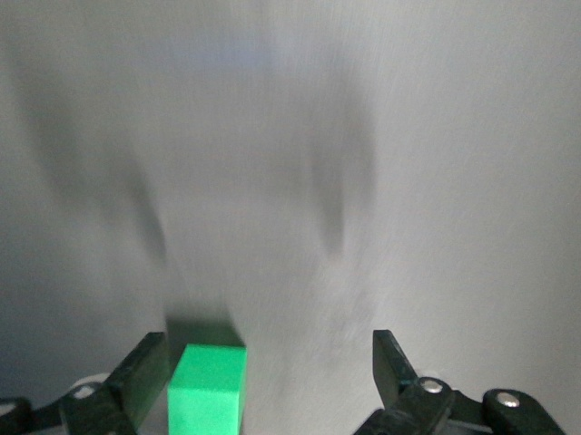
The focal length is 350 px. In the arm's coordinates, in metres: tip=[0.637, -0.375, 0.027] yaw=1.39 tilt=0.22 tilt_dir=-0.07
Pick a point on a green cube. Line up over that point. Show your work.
Green cube: at (206, 391)
Spot straight below the gripper: (273, 316)
Error right in the picture: about -0.031 m
Error up in the picture: about -0.018 m
Picture right, in the arm's axes = (cos(yaw), sin(yaw)) = (cos(1.39), sin(1.39)) = (0.180, 0.984)
Picture up, in the arm's axes = (-sin(yaw), cos(yaw)) = (-0.984, 0.180)
Move = error right * picture right + error up * picture up = -0.031 * (0.180, 0.984) + (-0.018) * (-0.984, 0.180) = (0.012, -0.034) m
New position = tip + move = (0.637, -0.375) + (0.012, -0.034) = (0.649, -0.409) m
Distance to move = sqrt(0.012^2 + (-0.034)^2) = 0.036 m
Already lined up (within 0.02 m)? 0.036 >= 0.02, so no
